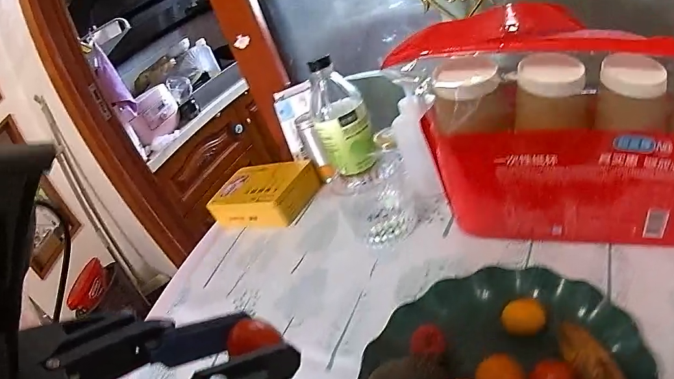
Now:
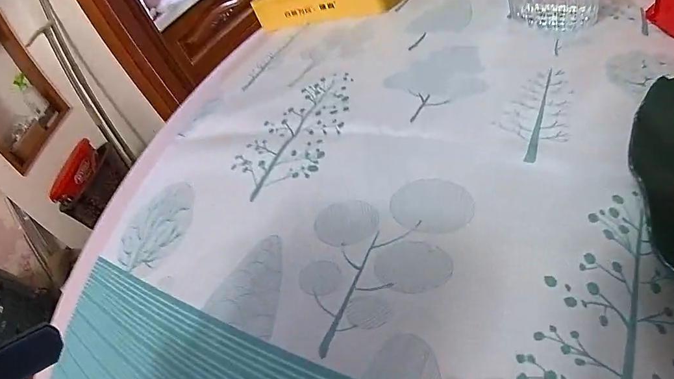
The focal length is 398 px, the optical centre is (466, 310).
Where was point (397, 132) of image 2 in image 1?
hidden
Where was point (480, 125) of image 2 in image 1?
[311, 343]
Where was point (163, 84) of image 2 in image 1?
[159, 220]
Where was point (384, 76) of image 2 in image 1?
[275, 297]
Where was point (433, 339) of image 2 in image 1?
out of view
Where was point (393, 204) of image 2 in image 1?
out of view
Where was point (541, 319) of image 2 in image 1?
out of view
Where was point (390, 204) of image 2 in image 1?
out of view
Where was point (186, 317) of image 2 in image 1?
out of view
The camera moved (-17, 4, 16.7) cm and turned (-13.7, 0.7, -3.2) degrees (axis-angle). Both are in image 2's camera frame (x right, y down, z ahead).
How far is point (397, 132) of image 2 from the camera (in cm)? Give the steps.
Same point in image 1: hidden, so can't triangulate
Estimated depth ≈ 21.9 cm
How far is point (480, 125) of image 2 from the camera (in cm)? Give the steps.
Same point in image 1: (311, 343)
Lens distortion: too large to triangulate
Estimated depth ≈ 21.2 cm
